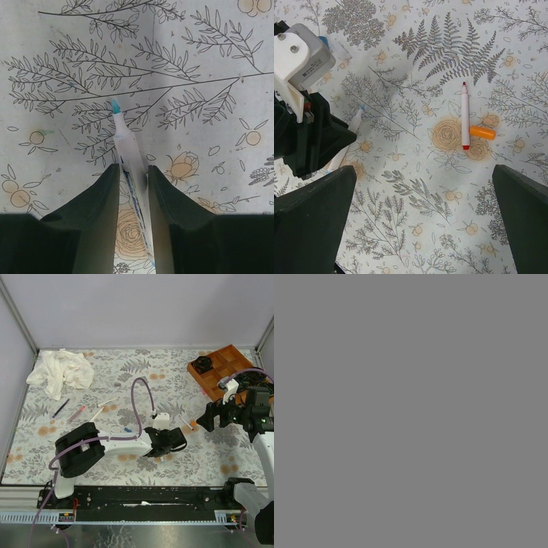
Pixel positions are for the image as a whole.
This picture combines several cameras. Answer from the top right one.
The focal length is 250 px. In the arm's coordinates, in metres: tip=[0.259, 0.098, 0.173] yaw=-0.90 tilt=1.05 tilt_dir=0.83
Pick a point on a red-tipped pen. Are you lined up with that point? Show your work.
Red-tipped pen: pixel (465, 117)
Spot straight below the gripper: (460, 174)
Offset right in the image ≈ 0.008 m
Offset up in the image ≈ 0.071 m
Image right, in the arm's axes = (cos(yaw), sin(yaw)) = (cos(-0.90), sin(-0.90)) = (0.622, -0.783)
Image up, in the arm's axes = (-sin(yaw), cos(yaw)) = (0.783, 0.622)
Move = offset right × image right + offset up × image up = 0.008 × (0.622, -0.783) + 0.071 × (0.783, 0.622) = (0.061, 0.038) m
Target = tip + move = (0.259, 0.098) + (0.061, 0.038) = (0.320, 0.136) m
Distance to move = √(0.061² + 0.038²) = 0.072 m
Lined up (within 0.02 m)? 0.072 ≥ 0.02, so no
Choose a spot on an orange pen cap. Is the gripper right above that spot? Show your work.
Orange pen cap: pixel (482, 132)
Spot straight below the gripper: (460, 174)
Offset right in the image ≈ 0.029 m
Offset up in the image ≈ 0.050 m
Image right, in the arm's axes = (cos(yaw), sin(yaw)) = (cos(-0.90), sin(-0.90)) = (0.622, -0.783)
Image up, in the arm's axes = (-sin(yaw), cos(yaw)) = (0.783, 0.622)
Move = offset right × image right + offset up × image up = 0.029 × (0.622, -0.783) + 0.050 × (0.783, 0.622) = (0.057, 0.008) m
Target = tip + move = (0.259, 0.098) + (0.057, 0.008) = (0.316, 0.106) m
Distance to move = √(0.057² + 0.008²) = 0.058 m
Lined up (within 0.02 m)? 0.058 ≥ 0.02, so no
